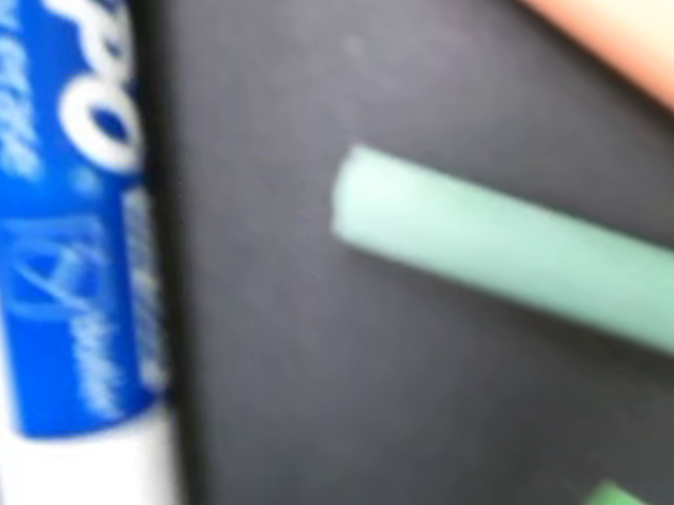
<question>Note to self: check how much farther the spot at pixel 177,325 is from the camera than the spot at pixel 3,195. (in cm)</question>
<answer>2.0 cm</answer>
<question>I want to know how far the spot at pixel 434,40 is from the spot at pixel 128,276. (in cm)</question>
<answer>3.9 cm</answer>
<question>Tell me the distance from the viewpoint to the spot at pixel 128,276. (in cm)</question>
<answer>8.5 cm</answer>
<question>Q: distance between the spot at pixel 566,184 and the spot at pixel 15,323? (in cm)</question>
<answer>5.6 cm</answer>
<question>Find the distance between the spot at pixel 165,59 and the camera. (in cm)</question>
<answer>8.8 cm</answer>
